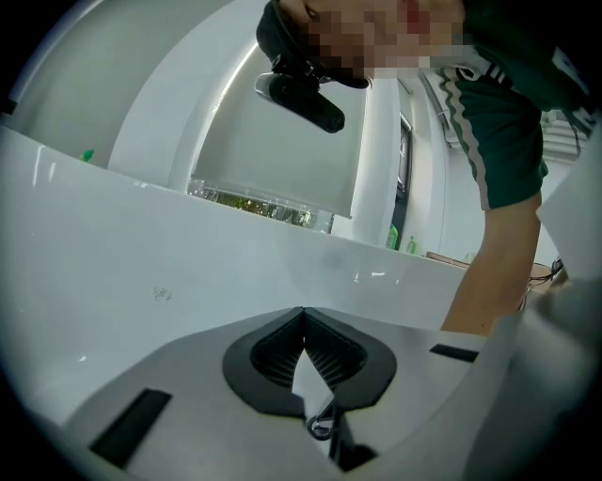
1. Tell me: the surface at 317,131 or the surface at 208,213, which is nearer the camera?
The surface at 208,213.
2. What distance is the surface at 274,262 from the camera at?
Around 293 mm.
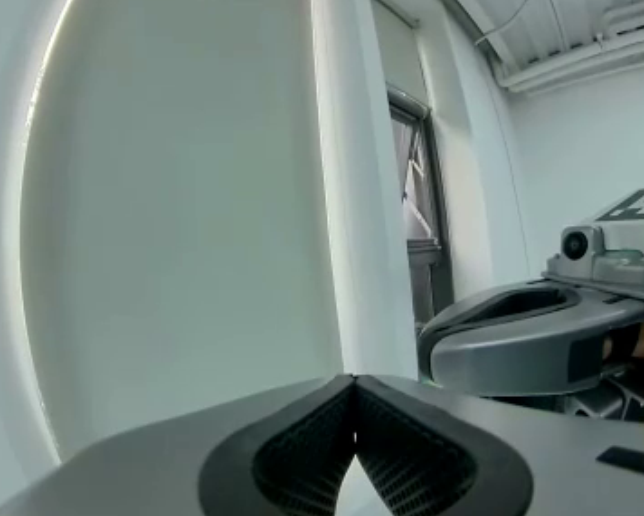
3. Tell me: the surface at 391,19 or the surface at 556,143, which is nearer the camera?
The surface at 391,19.
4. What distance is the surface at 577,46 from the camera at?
Around 1436 mm.
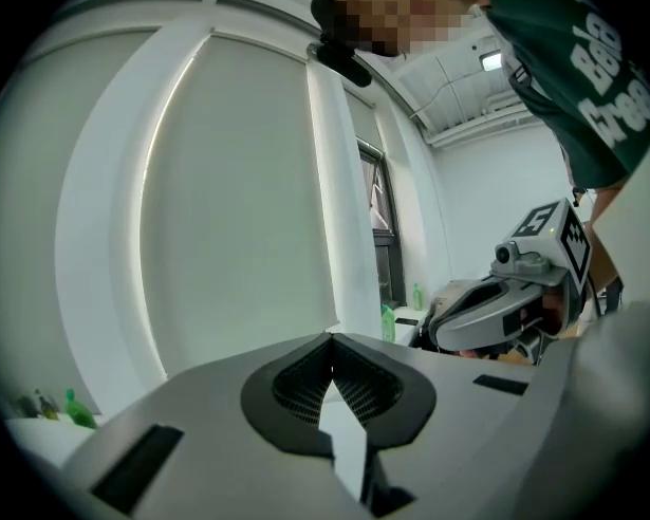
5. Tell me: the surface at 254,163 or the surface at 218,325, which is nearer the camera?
The surface at 218,325.
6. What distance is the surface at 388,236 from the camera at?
Around 1261 mm.
